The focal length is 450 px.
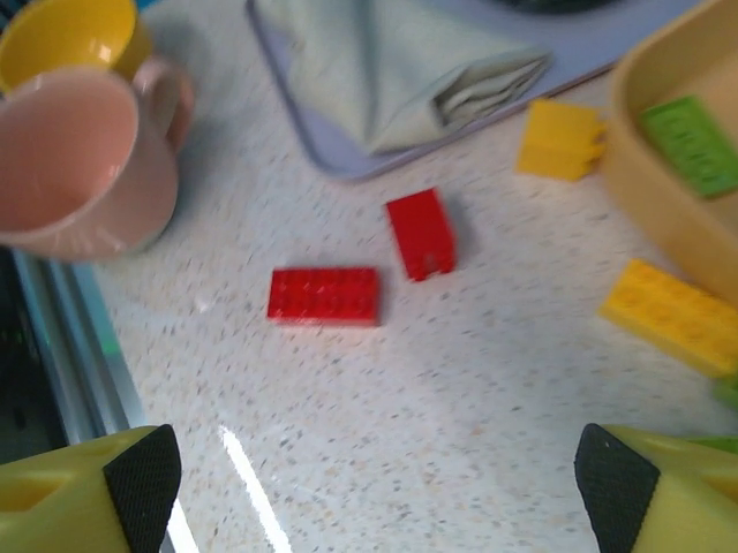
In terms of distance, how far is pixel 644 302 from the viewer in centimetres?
22.6

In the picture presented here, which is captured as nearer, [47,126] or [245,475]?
[245,475]

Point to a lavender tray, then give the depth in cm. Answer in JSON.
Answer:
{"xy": [623, 39], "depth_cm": 30.1}

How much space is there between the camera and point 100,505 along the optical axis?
0.068m

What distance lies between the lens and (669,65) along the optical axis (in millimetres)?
247

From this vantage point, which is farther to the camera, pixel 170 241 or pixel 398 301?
pixel 170 241

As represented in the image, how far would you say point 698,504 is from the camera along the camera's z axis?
0.060m

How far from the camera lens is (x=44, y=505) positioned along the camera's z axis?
0.060m

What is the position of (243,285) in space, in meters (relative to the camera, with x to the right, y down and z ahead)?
(-0.082, 0.003, 0.292)

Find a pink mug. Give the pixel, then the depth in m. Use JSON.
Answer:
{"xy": [81, 161], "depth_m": 0.317}

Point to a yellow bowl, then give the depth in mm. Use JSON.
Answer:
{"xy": [69, 35], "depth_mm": 347}

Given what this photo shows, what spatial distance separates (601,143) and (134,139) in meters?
0.261

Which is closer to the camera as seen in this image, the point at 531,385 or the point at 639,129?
the point at 531,385

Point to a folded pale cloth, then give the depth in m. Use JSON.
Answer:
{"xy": [404, 69], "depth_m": 0.306}

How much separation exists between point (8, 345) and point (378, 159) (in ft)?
0.884

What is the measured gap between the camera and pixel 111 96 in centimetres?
27.4

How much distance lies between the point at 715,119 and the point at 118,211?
1.164ft

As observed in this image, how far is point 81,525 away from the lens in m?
0.064

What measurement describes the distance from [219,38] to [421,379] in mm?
326

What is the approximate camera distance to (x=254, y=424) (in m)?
0.260

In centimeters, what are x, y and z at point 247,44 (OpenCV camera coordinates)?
(-10.1, -19.4, 36.7)

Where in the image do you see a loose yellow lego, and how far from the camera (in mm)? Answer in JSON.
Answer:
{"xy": [559, 138], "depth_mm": 254}
